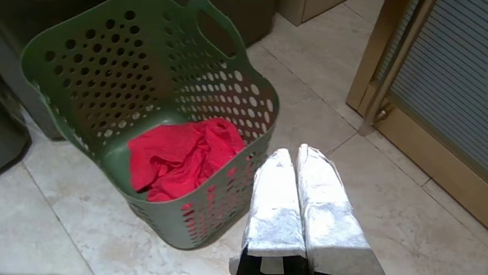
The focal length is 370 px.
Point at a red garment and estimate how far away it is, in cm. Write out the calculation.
Pixel: (183, 155)
Endpoints: (130, 181), (236, 128)
Span in the image = √((236 − 130)² + (181 − 128)²) = 119 px
Actual span ≈ 24.8 cm
Depth = focal length × actual span ÷ span in the image = 370 × 24.8 ÷ 119 = 77.1 cm
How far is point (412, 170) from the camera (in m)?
0.847
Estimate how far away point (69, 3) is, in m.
0.594
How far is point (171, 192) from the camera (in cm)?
70.6
